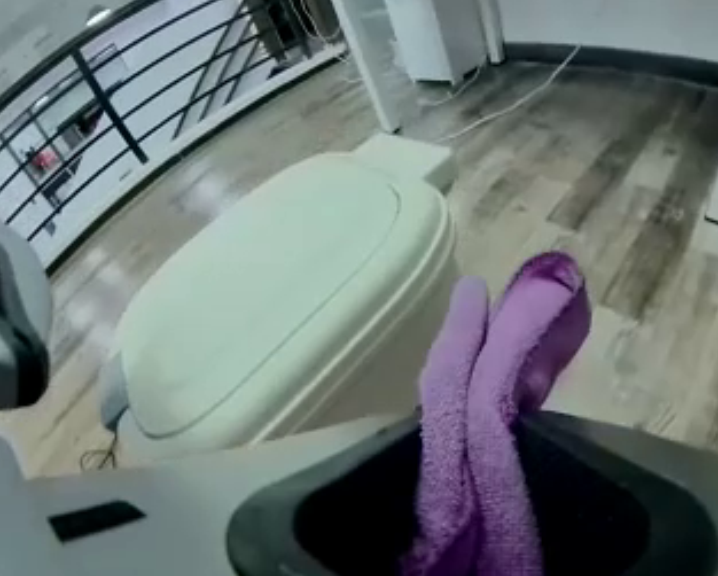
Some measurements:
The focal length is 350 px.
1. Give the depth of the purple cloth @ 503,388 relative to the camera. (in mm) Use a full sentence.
The purple cloth @ 503,388 appears at a camera distance of 94 millimetres.
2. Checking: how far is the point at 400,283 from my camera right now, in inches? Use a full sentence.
The depth of the point at 400,283 is 8.1 inches.
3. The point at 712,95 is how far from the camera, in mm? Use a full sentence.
Relative to the camera, the point at 712,95 sits at a depth of 635 millimetres.
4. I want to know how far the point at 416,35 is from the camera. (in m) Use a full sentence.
From the viewpoint of this photo, the point at 416,35 is 1.282 metres away.
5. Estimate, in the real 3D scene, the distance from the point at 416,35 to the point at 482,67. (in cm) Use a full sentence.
Going straight from the point at 416,35 to the point at 482,67 covers 35.1 centimetres.
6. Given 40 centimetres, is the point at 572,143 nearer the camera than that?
no
